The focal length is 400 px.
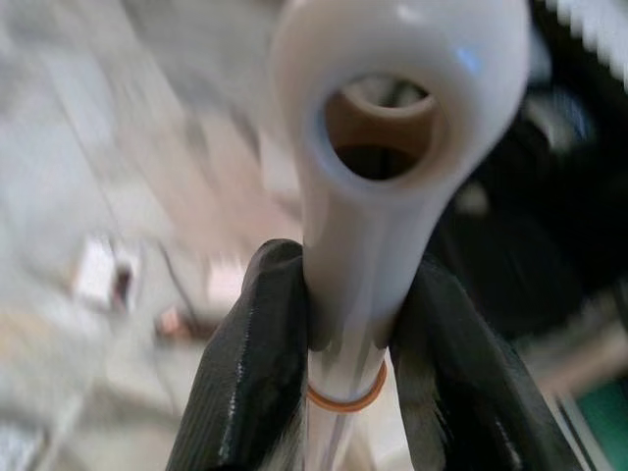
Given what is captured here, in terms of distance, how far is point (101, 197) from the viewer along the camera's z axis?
88.0 centimetres

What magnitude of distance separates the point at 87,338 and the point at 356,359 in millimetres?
793

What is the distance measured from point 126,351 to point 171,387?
0.107 meters

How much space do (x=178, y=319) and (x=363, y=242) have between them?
814mm

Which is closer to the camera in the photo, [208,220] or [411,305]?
[411,305]

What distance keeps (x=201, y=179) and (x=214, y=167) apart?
57mm

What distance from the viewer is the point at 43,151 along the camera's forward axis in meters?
0.879

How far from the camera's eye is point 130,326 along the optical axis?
77.2 cm

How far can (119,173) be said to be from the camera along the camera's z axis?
36.51 inches

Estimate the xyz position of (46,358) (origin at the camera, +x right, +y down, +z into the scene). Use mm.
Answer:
(-472, 217, 687)

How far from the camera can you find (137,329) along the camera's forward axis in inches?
30.50

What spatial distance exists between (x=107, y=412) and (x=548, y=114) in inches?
47.81

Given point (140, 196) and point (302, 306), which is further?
point (140, 196)

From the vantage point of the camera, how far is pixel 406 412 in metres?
0.077

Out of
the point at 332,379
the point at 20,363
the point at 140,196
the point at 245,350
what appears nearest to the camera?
the point at 245,350

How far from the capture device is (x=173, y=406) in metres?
0.729

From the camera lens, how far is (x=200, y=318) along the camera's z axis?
834 millimetres

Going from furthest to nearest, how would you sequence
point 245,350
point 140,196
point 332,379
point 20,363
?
point 140,196 > point 20,363 > point 332,379 > point 245,350

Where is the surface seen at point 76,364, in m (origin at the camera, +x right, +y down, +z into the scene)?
(-0.429, 0.231, 0.701)

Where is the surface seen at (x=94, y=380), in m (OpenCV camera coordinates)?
(-0.395, 0.258, 0.699)

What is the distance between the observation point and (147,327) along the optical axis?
0.784 meters

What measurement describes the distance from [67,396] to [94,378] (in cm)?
4.7

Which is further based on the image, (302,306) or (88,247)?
(88,247)
